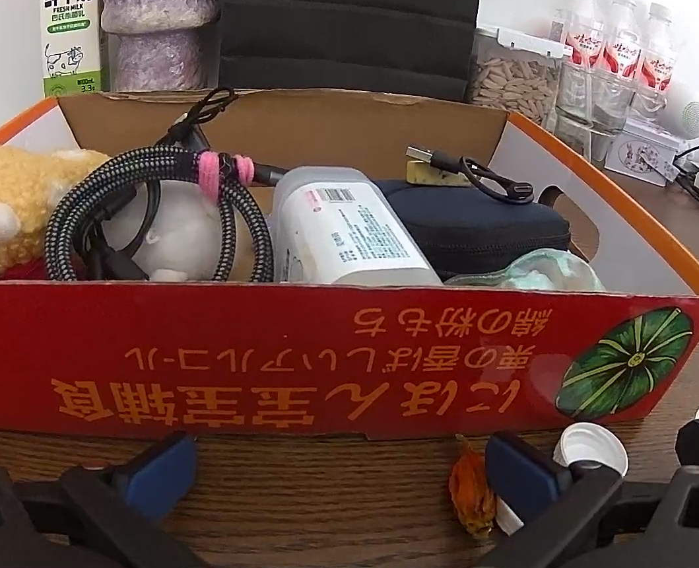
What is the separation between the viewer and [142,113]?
30.4 cm

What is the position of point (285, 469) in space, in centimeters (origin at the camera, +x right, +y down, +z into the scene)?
(-2.2, 6.3, 15.8)

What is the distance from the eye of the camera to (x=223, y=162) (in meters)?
0.195

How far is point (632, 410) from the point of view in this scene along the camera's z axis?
7.23 inches

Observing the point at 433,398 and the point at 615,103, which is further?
the point at 615,103

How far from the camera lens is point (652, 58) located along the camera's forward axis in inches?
20.37

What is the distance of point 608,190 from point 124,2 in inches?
18.79

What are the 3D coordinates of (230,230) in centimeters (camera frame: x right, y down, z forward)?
(-4.9, -2.2, 19.8)

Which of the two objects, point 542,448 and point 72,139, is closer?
point 542,448

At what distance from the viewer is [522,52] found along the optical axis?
1.539ft

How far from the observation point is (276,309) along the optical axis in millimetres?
125

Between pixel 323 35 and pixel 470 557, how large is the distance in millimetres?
474

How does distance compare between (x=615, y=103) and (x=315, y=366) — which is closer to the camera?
(x=315, y=366)

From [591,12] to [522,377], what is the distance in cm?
55.8

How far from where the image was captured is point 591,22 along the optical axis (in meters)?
0.499

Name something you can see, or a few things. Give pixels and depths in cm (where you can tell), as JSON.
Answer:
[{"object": "white cap", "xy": [591, 452]}, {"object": "orange dried flower", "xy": [471, 498], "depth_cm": 14.4}, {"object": "red cardboard box", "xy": [280, 362], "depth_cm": 13.8}]

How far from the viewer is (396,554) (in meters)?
0.136

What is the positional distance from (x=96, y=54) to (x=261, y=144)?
12.50 inches
